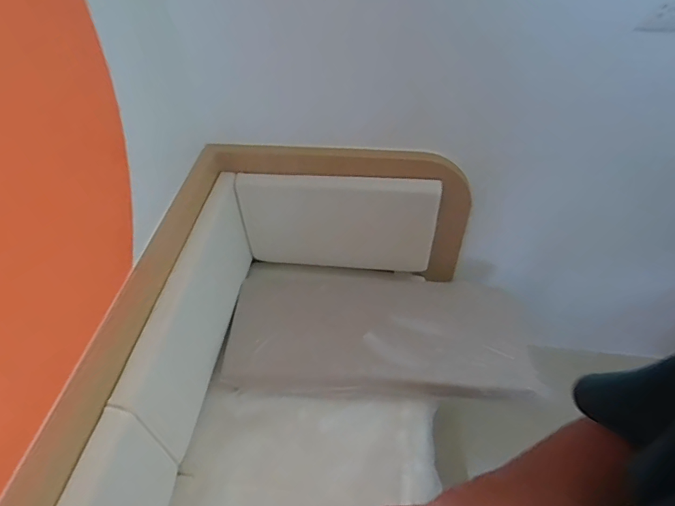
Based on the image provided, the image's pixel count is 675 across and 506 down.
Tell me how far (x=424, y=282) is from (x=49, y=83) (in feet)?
3.652

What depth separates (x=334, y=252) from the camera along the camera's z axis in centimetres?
138.0

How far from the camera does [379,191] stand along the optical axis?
1.235m

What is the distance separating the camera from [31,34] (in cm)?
71.0

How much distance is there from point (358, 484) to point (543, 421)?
0.470 m

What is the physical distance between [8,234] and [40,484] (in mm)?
418

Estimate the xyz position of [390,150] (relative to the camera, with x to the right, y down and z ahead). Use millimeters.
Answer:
(136, -266, 1160)

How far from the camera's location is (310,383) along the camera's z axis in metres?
1.187

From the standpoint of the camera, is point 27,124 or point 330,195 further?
point 330,195

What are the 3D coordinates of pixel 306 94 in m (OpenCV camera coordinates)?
(-0.080, -0.405, 1.124)

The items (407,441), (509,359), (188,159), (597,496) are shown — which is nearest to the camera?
(597,496)

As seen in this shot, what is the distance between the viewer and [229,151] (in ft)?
3.962

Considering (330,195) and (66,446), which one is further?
(330,195)

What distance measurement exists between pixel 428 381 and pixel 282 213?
619mm

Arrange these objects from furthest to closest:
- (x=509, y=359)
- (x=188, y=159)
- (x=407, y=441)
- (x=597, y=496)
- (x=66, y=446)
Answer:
(x=188, y=159)
(x=509, y=359)
(x=407, y=441)
(x=66, y=446)
(x=597, y=496)

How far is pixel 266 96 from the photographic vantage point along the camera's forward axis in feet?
3.828

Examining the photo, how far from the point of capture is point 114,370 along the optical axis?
81.3cm

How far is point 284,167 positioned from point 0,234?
69.3 centimetres

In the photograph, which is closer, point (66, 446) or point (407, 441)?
point (66, 446)

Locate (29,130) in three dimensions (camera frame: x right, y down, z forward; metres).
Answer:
(-0.544, -0.217, 0.745)

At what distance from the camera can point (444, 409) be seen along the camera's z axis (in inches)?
46.07

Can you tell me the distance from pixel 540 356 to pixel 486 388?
0.804ft

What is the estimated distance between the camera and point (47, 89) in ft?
2.436
